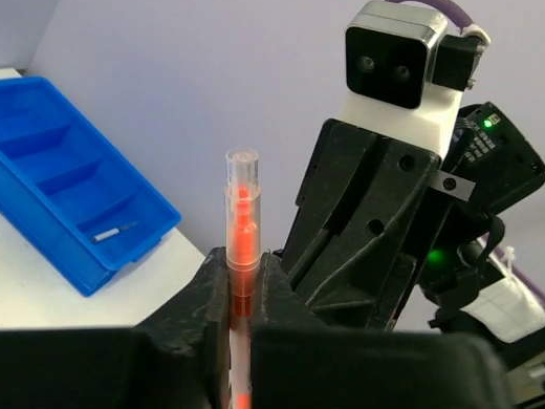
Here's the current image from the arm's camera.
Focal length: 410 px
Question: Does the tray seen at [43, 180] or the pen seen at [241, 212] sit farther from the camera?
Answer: The tray

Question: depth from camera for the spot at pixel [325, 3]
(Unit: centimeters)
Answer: 65.1 centimeters

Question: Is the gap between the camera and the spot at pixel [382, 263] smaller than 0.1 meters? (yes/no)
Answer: No

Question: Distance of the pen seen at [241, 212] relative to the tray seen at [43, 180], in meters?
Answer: 0.592 meters

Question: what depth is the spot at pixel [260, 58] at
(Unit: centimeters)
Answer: 70.8 centimeters

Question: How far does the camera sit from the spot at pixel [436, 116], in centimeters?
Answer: 20.6 centimeters

